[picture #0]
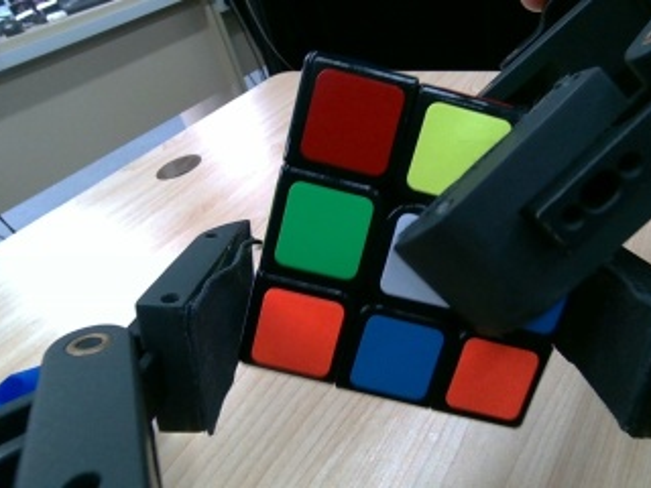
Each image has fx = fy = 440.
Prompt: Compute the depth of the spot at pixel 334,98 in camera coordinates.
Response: Close to 7.5cm.

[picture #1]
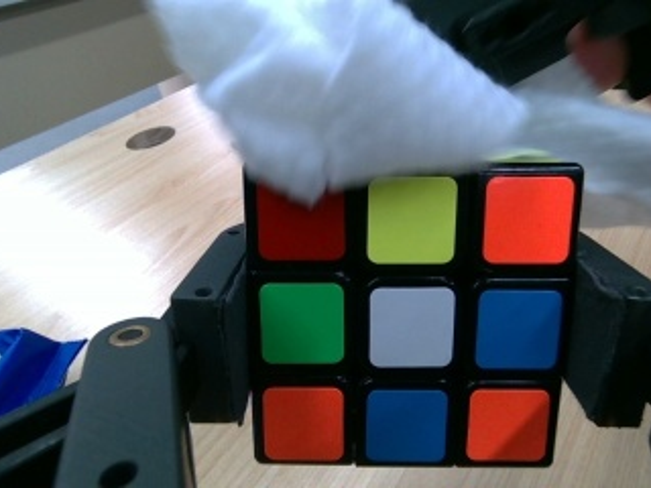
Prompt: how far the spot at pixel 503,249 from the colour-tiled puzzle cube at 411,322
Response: My estimate is 2.1cm.

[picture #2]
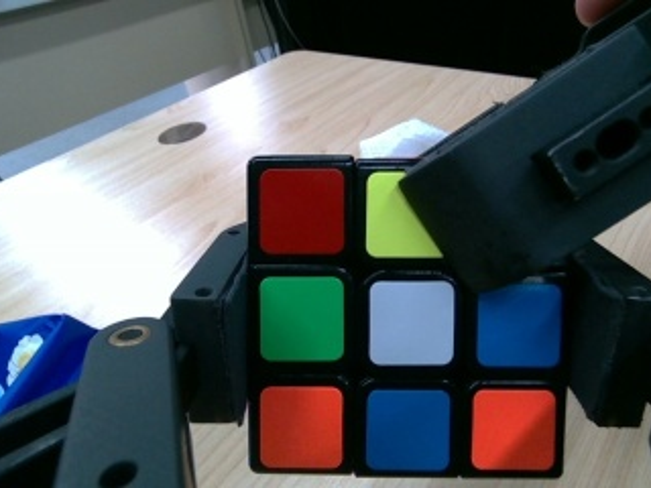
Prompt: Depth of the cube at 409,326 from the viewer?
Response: Estimated at 7.8cm.

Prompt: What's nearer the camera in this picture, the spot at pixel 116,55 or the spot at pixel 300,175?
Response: That would be the spot at pixel 300,175.

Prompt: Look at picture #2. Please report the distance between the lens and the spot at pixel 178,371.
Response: Close to 6.4cm.

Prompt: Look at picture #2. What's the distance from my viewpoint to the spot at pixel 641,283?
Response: Roughly 6.9cm from the viewpoint.

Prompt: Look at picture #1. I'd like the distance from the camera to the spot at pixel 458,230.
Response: It's roughly 7.8cm from the lens.

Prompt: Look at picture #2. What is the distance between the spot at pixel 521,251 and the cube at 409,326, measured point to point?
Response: I get 2.4cm.

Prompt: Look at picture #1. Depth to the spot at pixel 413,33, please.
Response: I'd say 7.9cm.

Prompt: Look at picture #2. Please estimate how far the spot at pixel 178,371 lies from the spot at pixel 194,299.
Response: Roughly 1.2cm in a straight line.

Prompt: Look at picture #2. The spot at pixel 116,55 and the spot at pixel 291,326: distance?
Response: My estimate is 171.1cm.

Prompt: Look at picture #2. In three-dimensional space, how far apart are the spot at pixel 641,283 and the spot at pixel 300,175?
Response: About 6.0cm, straight-line.

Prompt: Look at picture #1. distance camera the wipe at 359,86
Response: That's 8.1cm.

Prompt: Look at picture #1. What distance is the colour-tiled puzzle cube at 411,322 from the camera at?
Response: It's roughly 8.1cm from the lens.

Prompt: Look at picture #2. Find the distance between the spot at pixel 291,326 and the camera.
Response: The camera is 8.1cm from the spot at pixel 291,326.

